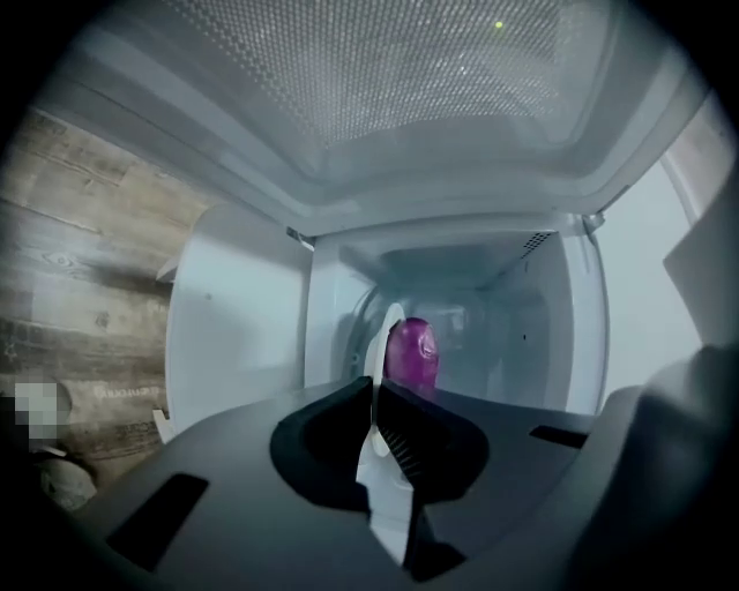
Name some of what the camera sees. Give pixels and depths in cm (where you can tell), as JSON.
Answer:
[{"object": "white plate", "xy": [379, 345]}, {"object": "purple eggplant", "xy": [413, 352], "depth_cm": 12.5}]

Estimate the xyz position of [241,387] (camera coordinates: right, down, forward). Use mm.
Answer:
(-92, 67, 100)

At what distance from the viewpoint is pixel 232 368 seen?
0.096 m

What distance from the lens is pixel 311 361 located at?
0.508 feet

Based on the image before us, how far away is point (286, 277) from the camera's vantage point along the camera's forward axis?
0.490 ft

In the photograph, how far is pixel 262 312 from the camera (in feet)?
0.408

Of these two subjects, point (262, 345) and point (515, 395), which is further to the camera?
point (515, 395)

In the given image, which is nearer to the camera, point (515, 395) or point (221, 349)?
point (221, 349)

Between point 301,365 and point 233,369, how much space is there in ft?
0.233

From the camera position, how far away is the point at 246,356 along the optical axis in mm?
108

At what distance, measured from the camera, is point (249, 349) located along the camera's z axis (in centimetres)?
11.1

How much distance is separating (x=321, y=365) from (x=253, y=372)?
60mm

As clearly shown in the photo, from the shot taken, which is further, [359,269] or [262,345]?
[359,269]

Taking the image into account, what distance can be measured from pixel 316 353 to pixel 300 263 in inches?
3.50

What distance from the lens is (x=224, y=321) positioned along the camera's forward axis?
95mm

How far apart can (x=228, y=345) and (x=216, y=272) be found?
0.049m

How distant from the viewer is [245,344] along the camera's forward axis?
0.108 m

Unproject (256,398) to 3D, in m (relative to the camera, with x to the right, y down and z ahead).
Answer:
(-0.088, 0.082, 0.110)
